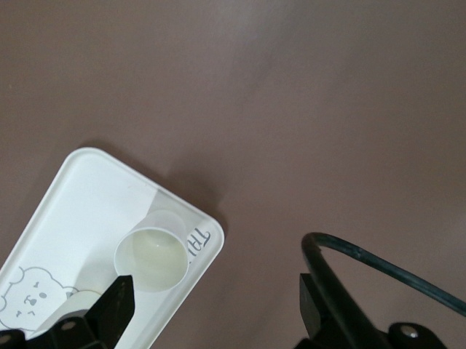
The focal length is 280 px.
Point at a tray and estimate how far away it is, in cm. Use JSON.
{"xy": [97, 198], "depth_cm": 35.2}
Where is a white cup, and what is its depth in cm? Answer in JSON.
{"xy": [151, 254], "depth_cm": 37.2}
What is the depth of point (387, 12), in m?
0.333
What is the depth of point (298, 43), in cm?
33.3
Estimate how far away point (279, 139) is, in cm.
35.7
